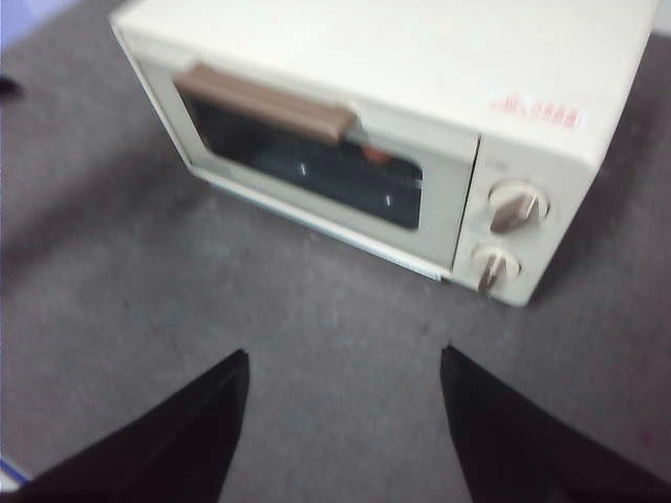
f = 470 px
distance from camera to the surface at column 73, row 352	0.434m
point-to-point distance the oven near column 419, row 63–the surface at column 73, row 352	0.387m
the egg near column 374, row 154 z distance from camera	0.345m
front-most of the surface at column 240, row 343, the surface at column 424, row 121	The surface at column 424, row 121
